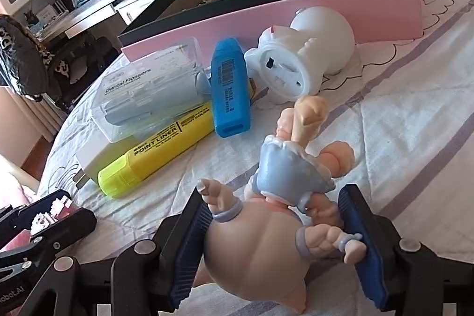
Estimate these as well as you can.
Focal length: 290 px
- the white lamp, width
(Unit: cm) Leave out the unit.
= 4.1
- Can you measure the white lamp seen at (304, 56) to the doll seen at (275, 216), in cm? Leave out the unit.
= 9.2
